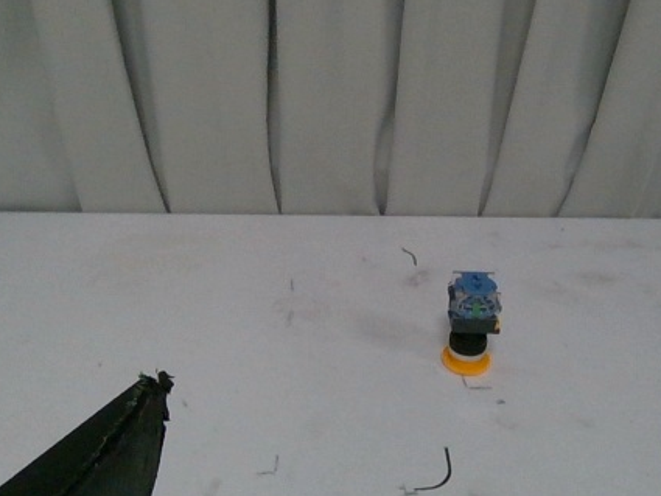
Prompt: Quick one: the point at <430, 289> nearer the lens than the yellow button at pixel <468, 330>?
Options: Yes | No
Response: No

